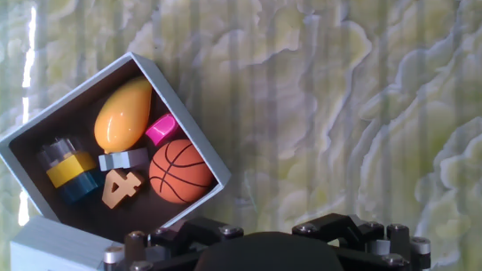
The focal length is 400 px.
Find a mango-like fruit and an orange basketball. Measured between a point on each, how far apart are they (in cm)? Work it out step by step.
Mango-like fruit: pixel (122, 123), depth ~ 38.6 cm
Orange basketball: pixel (180, 173), depth ~ 36.1 cm
Gap across the image ~ 7.6 cm
Depth gap = 38.6 - 36.1 = 2.5 cm
Distance = sqrt(gap across the image**2 + depth gap**2) = sqrt(7.6**2 + 2.5**2) = 8.0 cm
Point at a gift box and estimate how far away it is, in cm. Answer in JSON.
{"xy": [143, 213], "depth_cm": 41.8}
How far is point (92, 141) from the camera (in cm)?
41.6
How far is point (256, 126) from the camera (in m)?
0.42
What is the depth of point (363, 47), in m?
0.43
